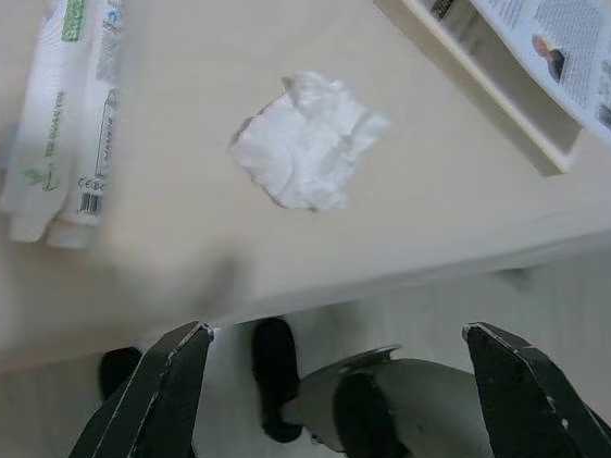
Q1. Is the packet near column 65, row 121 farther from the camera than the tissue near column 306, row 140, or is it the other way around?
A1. tissue

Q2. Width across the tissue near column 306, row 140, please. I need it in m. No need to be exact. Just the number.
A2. 0.07

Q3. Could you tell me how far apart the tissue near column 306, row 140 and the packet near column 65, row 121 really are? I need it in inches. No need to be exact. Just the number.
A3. 5

